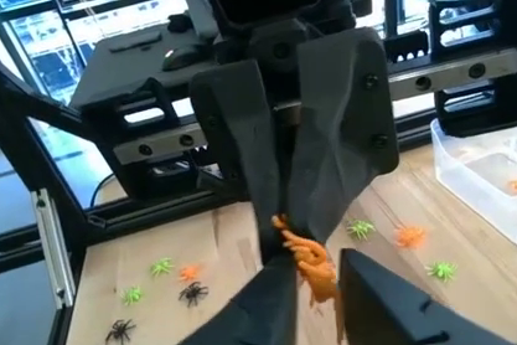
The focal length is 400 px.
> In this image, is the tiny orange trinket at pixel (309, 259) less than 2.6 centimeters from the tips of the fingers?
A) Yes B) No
A
